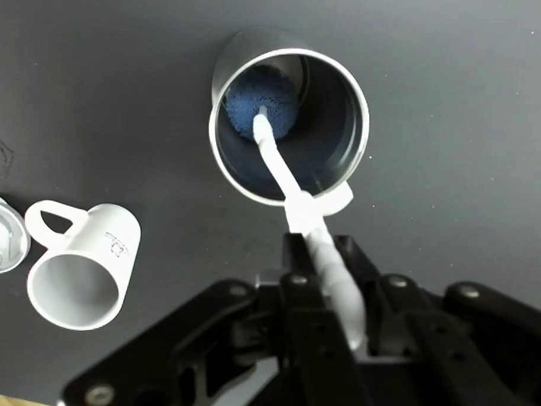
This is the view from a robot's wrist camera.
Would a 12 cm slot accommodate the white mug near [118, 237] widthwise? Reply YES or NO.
YES
